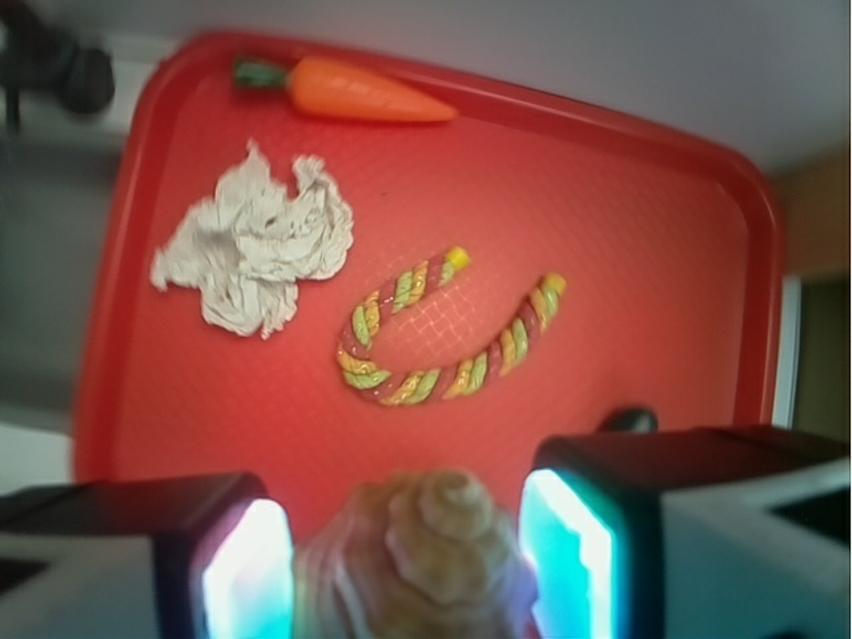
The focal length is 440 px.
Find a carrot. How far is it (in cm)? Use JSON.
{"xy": [352, 87], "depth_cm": 23.0}
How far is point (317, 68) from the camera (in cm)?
22.7
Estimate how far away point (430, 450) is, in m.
0.247
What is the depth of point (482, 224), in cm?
25.1
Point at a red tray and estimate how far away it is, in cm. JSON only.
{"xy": [640, 228], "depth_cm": 26.2}
